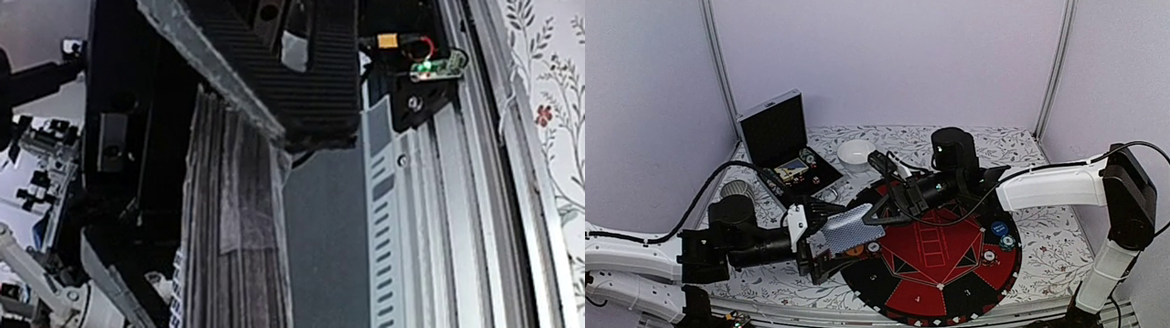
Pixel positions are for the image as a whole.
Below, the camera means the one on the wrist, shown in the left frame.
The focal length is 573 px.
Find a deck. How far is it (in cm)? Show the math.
Position in the image: (250, 258)
Edges: (180, 293), (289, 287)
Span in pixels = sqrt((289 - 180)**2 + (293 - 287)**2) = 109 px
True span ~ 1.7 cm
Depth = focal length * true span / span in pixels = 573 * 1.7 / 109 = 8.9 cm
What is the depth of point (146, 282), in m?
0.173
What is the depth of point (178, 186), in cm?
20.0
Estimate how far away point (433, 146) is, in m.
0.426
